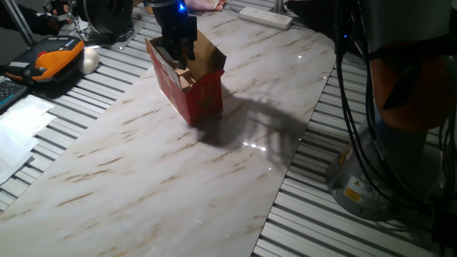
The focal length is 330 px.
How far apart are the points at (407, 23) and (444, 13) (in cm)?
4.5
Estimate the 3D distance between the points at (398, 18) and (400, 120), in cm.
15.1
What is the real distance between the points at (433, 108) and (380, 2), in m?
0.172
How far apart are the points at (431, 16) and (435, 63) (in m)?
0.064
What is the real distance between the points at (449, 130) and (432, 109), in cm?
5.4
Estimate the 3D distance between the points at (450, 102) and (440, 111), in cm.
1.9
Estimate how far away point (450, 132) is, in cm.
50.1
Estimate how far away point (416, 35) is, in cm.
45.6
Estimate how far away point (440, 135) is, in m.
0.499
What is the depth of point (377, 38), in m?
0.493
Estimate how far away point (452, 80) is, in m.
0.465
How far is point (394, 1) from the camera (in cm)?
45.4
